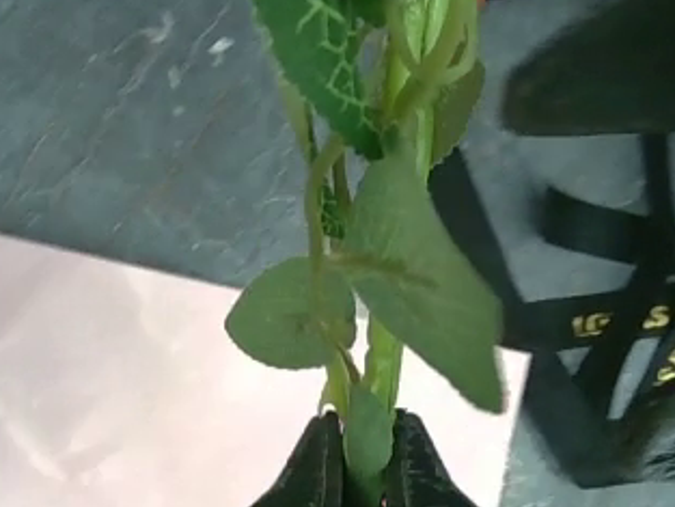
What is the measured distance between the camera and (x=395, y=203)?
0.099 m

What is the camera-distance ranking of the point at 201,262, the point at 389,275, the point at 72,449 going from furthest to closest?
the point at 201,262 > the point at 72,449 > the point at 389,275

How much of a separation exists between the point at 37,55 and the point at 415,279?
0.278m

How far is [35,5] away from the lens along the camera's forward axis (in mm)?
329

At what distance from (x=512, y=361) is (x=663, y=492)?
115 mm

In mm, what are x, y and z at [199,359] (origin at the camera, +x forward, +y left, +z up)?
(341, 55, -43)

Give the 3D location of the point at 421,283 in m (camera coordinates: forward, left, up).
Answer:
(0.090, -0.009, -0.003)

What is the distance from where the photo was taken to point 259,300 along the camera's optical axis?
135 millimetres

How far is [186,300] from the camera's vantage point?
1.113 feet

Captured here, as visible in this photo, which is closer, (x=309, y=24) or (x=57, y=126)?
(x=309, y=24)

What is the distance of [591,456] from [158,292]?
211 mm

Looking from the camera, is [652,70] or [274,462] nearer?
[652,70]

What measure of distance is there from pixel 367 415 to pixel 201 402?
22.9 cm

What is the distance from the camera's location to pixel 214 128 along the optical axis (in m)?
0.348

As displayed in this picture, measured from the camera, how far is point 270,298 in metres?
0.132

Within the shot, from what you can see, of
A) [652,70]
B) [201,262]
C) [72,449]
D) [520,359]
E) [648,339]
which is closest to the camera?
[652,70]

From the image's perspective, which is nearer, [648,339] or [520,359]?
[520,359]

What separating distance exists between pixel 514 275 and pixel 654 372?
9.2 centimetres

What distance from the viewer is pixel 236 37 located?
0.352 metres

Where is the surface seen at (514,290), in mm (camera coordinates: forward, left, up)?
(386, -82, -17)

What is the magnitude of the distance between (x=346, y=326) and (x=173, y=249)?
22.9cm

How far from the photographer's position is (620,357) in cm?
39.7

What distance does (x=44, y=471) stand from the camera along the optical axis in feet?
1.051
